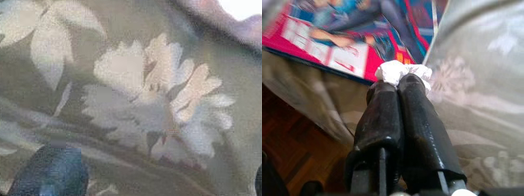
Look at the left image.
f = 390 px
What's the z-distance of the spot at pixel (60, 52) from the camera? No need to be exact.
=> 27 cm
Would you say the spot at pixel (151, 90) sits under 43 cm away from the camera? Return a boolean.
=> True
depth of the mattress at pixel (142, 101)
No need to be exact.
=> 26 cm
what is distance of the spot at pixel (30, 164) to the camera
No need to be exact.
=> 9 cm
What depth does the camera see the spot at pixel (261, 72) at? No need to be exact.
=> 25 cm
